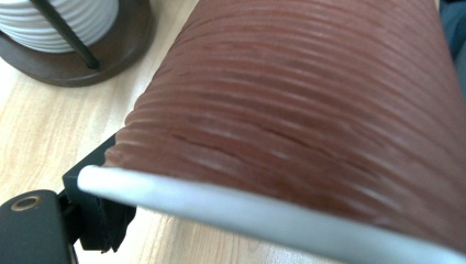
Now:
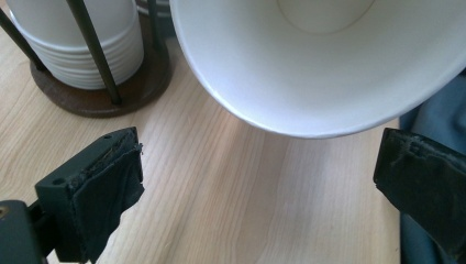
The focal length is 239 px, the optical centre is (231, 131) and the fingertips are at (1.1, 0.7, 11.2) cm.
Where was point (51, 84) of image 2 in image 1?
[13, 50]
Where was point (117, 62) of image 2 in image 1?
[78, 15]
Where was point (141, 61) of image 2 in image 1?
[115, 9]
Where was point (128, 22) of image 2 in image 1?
out of view
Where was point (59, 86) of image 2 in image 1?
[24, 52]
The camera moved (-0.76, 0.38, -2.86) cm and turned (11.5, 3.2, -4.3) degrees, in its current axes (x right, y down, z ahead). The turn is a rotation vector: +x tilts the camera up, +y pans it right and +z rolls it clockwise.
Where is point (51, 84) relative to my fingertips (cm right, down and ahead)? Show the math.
Match in image 1: (13, 50)
Lens distortion: small
Corrected for the turn = (13, 50) rotated by (-11.5, -3.2, 4.3) degrees = (5, 82)
Parallax in x = 5 - 51 = -46 px
Pixels from centre = 5 - 231 = -226 px
Depth = (focal length · move right - pixels from centre · move ahead) / parallax = (239 · (-0.76) - (-226) · (-2.86)) / (-46) = (-181.64 - 646.36) / (-46) = -828 / (-46) = 18.0 cm
Right of the camera ≈ -13.8 cm
Down from the camera ≈ -3.6 cm
From the fingertips = (right, down, depth) - fingertips = (-13.8, -3.6, 18.0) - (1.1, 0.7, 11.2) = (-14.9, -4.3, 6.8) cm
If I closed now, would that point be between the fingertips? no
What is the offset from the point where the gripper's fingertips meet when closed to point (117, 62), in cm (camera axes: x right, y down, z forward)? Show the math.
Match in image 1: (78, 15)
Lens distortion: small
Corrected for the turn = (78, 15) rotated by (-11.5, -3.2, 4.3) degrees = (79, 56)
Parallax in x = 79 - 117 = -38 px
Pixels from centre = 79 - 231 = -152 px
Depth = (focal length · move right - pixels from centre · move ahead) / parallax = (239 · (-0.76) - (-152) · (-2.86)) / (-38) = (-181.64 - 434.72) / (-38) = -616.36 / (-38) = 16.2 cm
Right of the camera = (x - centre x) · depth / focal length = (117 - 231) · 16.2 / 239 = -7.7 cm
Down from the camera = (y - centre y) · depth / focal length = (62 - 131) · 16.2 / 239 = -4.7 cm
From the fingertips = (right, down, depth) - fingertips = (-7.7, -4.7, 16.2) - (1.1, 0.7, 11.2) = (-8.8, -5.4, 5.0) cm
If I closed now, would that point be between the fingertips? no
